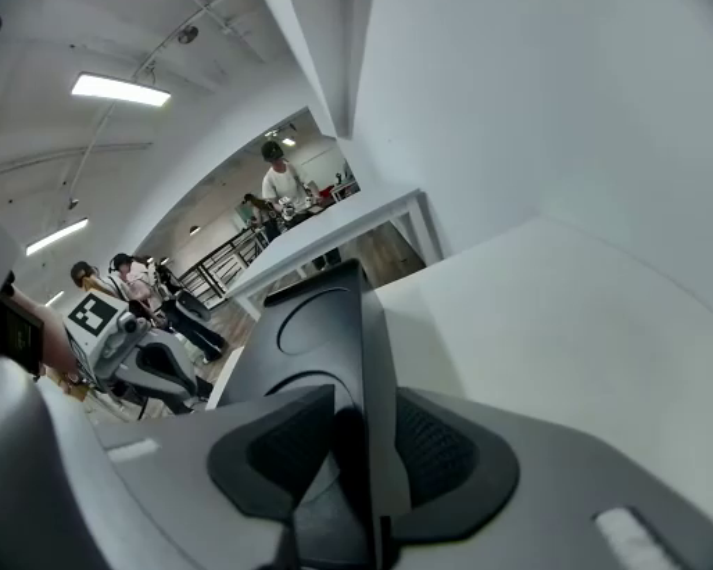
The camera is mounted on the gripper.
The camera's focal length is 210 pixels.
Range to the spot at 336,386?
12.4 cm
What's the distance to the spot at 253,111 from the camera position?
241.5 cm
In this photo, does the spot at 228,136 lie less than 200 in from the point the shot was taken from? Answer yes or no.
yes
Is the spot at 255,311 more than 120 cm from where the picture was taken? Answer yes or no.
no
